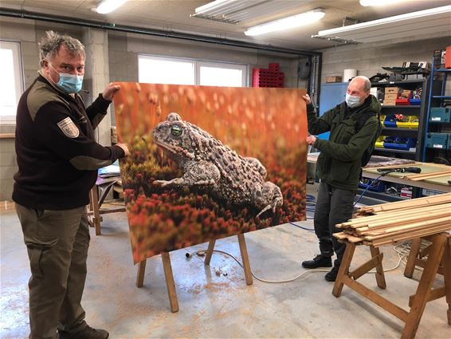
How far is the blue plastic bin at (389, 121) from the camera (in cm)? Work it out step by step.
Edge pixels: (383, 121), (396, 121)
Actual size: about 22.6 cm
Size in the image = 396 - 383 = 13 px
Focal length: about 340 px
Distance from the camera = focal length * actual size / size in the image = 340 * 22.6 / 13 = 591.1 cm
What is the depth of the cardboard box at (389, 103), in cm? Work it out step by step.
Edge pixels: (382, 102), (396, 102)
Actual size: about 21.7 cm
Size in the image = 396 - 382 = 14 px
Distance from the camera = focal length * actual size / size in the image = 340 * 21.7 / 14 = 527.0 cm
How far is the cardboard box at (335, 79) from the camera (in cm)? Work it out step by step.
Edge pixels: (325, 78), (342, 78)
Actual size: about 32.3 cm
Size in the image = 342 - 325 = 17 px
Distance from the camera = focal length * actual size / size in the image = 340 * 32.3 / 17 = 646.0 cm
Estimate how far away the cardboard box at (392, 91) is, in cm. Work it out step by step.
Edge pixels: (384, 90), (398, 90)
Actual size: about 22.6 cm
Size in the image = 398 - 384 = 14 px
Distance from the camera = focal length * actual size / size in the image = 340 * 22.6 / 14 = 548.9 cm
